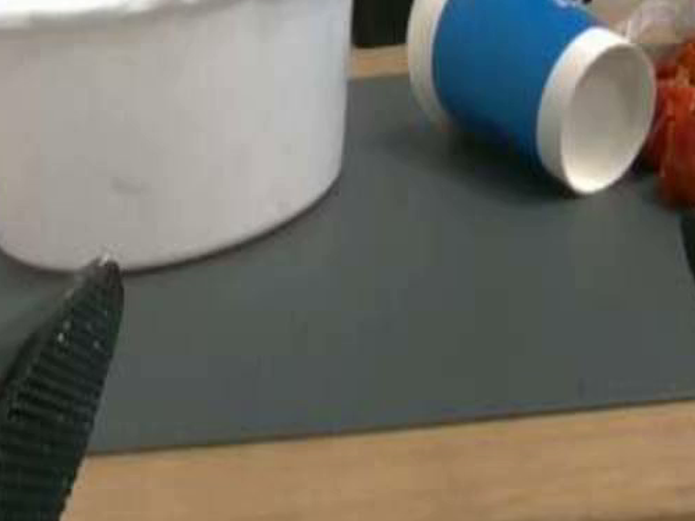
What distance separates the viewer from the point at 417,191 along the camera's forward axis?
1.105ft

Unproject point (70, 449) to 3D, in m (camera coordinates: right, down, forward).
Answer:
(-0.040, 0.021, 0.100)

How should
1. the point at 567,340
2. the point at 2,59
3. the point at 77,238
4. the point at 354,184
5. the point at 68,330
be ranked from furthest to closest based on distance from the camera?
the point at 354,184
the point at 77,238
the point at 2,59
the point at 567,340
the point at 68,330

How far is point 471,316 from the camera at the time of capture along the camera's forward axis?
240mm

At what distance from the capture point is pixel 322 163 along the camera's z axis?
12.68 inches

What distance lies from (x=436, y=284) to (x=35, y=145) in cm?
16.5

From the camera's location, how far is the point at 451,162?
1.198 ft

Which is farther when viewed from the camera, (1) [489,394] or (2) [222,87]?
(2) [222,87]

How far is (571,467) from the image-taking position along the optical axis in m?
0.178

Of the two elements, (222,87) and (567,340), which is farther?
(222,87)

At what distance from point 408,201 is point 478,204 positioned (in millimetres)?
33

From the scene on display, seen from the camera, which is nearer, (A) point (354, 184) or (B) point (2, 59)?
(B) point (2, 59)

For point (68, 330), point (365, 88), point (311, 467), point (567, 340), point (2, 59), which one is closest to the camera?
point (68, 330)

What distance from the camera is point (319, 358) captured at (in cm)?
22.7

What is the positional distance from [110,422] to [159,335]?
0.043m

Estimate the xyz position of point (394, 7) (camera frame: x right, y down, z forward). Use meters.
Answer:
(0.046, -0.184, 0.651)

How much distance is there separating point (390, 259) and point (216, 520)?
12.7cm

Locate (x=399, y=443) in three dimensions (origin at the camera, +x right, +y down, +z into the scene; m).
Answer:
(0.014, 0.038, 0.193)

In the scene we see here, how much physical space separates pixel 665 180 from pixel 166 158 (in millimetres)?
214

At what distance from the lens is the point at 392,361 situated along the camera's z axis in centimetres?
22.2

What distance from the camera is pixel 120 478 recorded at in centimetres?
19.2

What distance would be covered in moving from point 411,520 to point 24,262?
0.710ft

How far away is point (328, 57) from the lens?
305 millimetres
